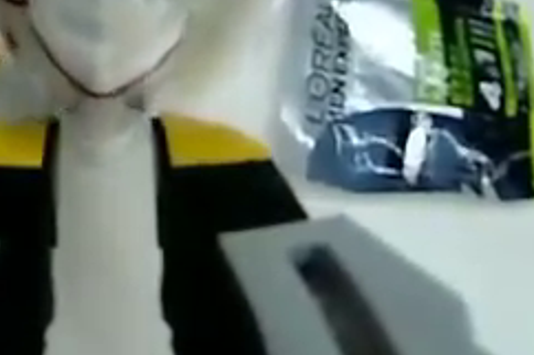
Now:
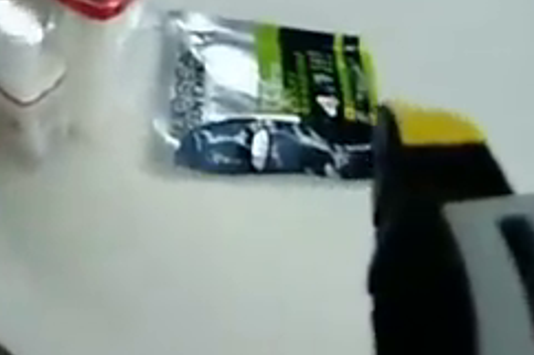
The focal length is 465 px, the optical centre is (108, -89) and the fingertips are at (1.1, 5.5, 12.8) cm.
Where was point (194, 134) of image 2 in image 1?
[333, 129]
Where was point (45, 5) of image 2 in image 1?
out of view
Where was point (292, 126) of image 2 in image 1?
[451, 123]
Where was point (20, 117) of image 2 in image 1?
[89, 114]
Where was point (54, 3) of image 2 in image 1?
out of view
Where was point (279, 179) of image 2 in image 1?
[428, 200]
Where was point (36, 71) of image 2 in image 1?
[125, 37]
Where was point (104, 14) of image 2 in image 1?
out of view
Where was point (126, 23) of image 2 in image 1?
out of view
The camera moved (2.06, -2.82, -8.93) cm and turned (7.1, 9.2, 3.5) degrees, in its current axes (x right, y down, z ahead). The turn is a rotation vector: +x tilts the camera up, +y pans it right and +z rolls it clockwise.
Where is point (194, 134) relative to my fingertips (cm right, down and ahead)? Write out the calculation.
Match in image 1: (333, 129)
Lens distortion: too large to triangulate
Depth by eye ≈ 24.4 cm
Right of the camera ≈ 4.9 cm
Down from the camera ≈ 12.9 cm
From the fingertips = (right, down, depth) − fingertips = (4.9, 12.9, 24.4) − (1.1, 5.5, 12.8) = (3.8, 7.4, 11.6) cm
Between the fingers? no
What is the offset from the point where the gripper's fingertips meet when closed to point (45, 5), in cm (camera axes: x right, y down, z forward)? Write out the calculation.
Match in image 1: out of view, so can't triangulate
Depth by eye ≈ 17.2 cm
Right of the camera = (x − centre x) × depth / focal length = (45 − 108) × 17.2 / 465 = -2.3 cm
Down from the camera = (y − centre y) × depth / focal length = (5 − (-89)) × 17.2 / 465 = 3.5 cm
From the fingertips = (right, down, depth) − fingertips = (-2.3, 3.5, 17.2) − (1.1, 5.5, 12.8) = (-3.4, -2.0, 4.4) cm
Between the fingers? no
